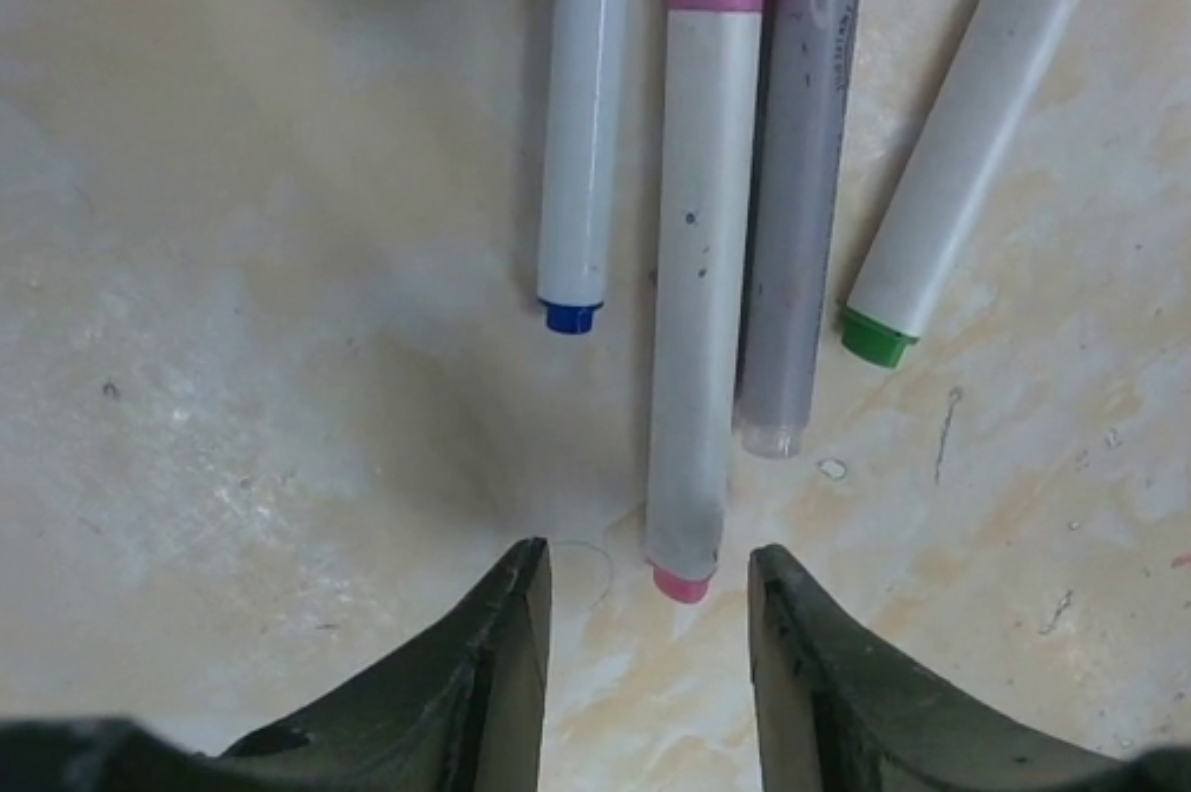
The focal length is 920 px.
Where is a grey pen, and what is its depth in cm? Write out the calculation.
Pixel: (803, 168)
Edges: (757, 164), (837, 173)
Size in the image = √((837 − 757)² + (173 − 164)²) = 81 px
Physical size ≈ 1.1 cm
Depth = focal length × physical size / size in the image = 920 × 1.1 / 81 = 12.5 cm
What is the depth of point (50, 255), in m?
0.12
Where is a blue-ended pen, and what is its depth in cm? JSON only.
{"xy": [583, 97], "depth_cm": 12.0}
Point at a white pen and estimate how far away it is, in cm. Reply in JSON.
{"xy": [692, 357], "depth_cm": 14.0}
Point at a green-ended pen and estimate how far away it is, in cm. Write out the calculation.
Pixel: (979, 121)
Edges: (937, 94), (1014, 131)
Size in the image = √((1014 − 937)² + (131 − 94)²) = 85 px
Physical size ≈ 1.2 cm
Depth = focal length × physical size / size in the image = 920 × 1.2 / 85 = 13.0 cm
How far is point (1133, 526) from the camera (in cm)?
18.8
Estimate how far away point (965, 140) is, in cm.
13.3
